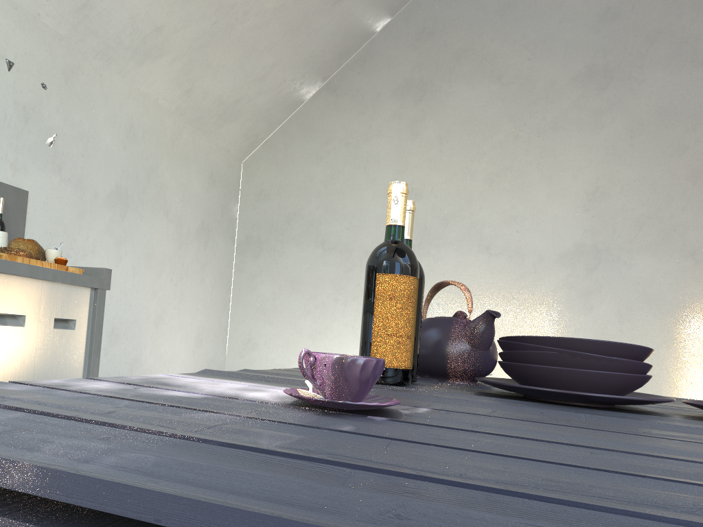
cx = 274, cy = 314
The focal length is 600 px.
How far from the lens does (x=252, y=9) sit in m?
3.89

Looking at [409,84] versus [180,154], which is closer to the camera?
[180,154]

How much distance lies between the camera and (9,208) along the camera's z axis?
2956 millimetres

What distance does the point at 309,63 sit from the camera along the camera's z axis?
4.72m

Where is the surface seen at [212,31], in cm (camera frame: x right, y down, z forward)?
(-40, -181, 384)

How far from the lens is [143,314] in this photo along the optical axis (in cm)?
407

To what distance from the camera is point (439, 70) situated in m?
4.72

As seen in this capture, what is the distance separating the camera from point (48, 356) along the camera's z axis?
2522 millimetres

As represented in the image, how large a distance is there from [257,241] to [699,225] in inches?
127

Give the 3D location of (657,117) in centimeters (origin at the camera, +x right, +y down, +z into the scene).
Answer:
(264, -136, 414)

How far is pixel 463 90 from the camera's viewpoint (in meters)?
4.65

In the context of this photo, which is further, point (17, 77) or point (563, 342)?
point (17, 77)

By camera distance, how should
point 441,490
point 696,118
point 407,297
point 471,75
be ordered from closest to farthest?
point 441,490
point 407,297
point 696,118
point 471,75

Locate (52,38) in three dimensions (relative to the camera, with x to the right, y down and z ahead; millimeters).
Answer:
(-1168, -1453, 3161)

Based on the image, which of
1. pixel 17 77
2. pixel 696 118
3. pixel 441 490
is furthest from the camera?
pixel 696 118

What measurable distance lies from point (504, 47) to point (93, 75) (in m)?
3.06

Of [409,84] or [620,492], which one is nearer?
[620,492]

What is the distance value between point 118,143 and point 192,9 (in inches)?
36.0

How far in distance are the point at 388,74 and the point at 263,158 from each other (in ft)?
4.08

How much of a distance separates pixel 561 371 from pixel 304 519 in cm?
79

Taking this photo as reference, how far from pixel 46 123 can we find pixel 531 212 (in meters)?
3.33

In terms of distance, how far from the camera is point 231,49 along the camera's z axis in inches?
160

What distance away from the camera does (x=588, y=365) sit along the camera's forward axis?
0.89m
